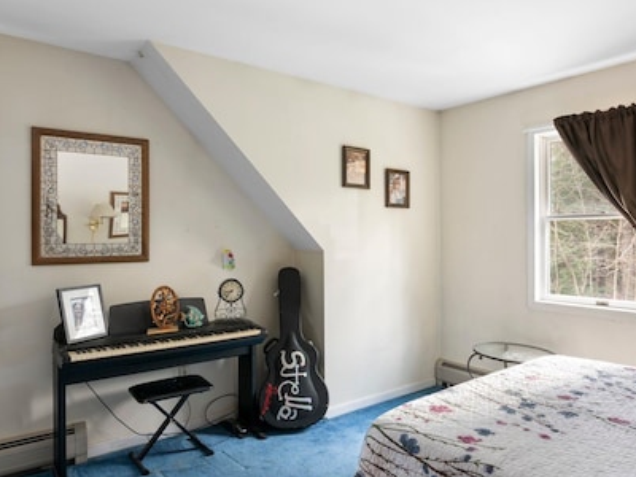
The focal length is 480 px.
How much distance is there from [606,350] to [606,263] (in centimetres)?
58

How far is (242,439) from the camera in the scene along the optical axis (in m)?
3.18

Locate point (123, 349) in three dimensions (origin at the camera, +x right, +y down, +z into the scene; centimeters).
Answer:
(-102, 59, 271)

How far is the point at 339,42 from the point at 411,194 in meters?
1.61

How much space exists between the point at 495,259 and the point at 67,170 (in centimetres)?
299

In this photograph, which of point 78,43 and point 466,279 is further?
point 466,279

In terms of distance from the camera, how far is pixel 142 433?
10.4 ft

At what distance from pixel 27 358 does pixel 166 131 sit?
5.09ft

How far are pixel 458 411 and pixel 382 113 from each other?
264cm

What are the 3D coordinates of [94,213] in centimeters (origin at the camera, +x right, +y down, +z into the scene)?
(-131, -15, 303)

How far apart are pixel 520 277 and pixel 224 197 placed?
225 centimetres

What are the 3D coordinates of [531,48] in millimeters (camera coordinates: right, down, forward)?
(1261, -1118, 2713)

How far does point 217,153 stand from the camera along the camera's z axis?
3.37 meters

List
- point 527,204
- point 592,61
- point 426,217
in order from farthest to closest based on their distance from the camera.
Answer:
point 426,217, point 527,204, point 592,61

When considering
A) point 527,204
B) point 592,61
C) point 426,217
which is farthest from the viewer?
point 426,217

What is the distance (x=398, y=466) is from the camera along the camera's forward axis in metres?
1.54

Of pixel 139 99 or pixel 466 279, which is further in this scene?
pixel 466 279

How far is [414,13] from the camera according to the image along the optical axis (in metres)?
2.36

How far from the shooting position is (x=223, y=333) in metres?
3.04

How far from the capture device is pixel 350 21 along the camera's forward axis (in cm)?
248

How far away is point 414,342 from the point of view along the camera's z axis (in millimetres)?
4032

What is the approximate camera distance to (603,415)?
5.43 feet
